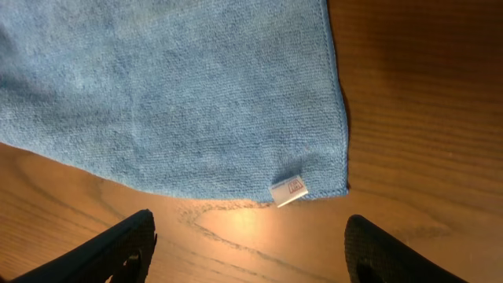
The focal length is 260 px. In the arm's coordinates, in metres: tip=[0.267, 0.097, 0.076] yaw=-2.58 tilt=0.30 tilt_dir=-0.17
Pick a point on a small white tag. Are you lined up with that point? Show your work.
Small white tag: at (288, 189)
Where the gripper would land: (278, 162)
Offset right in the image ≈ 0.009 m
Offset up in the image ≈ -0.018 m
Image right, in the arm's axes = (cos(yaw), sin(yaw)) = (cos(-2.58), sin(-2.58)) = (-0.846, -0.533)
Image up, in the arm's axes = (-sin(yaw), cos(yaw)) = (0.533, -0.846)
Move = offset right · image right + offset up · image up = 0.009 · (-0.846, -0.533) + (-0.018) · (0.533, -0.846) = (-0.017, 0.010) m
Target = tip + move = (0.267, 0.097) + (-0.017, 0.010) = (0.250, 0.107) m
Length of the move = √((-0.017)² + 0.010²) = 0.01972 m
Lined up (within 0.02 m)? 0.01972 < 0.02, so yes
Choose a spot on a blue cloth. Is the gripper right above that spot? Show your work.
Blue cloth: at (174, 94)
Where the gripper would land: (278, 162)
Offset right in the image ≈ -0.077 m
Offset up in the image ≈ 0.045 m
Image right, in the arm's axes = (cos(yaw), sin(yaw)) = (cos(-2.58), sin(-2.58)) = (-0.846, -0.533)
Image up, in the arm's axes = (-sin(yaw), cos(yaw)) = (0.533, -0.846)
Move = offset right · image right + offset up · image up = -0.077 · (-0.846, -0.533) + 0.045 · (0.533, -0.846) = (0.089, 0.003) m
Target = tip + move = (0.267, 0.097) + (0.089, 0.003) = (0.356, 0.100) m
Length of the move = √(0.089² + 0.003²) = 0.089 m
Lined up (within 0.02 m)? 0.089 ≥ 0.02, so no
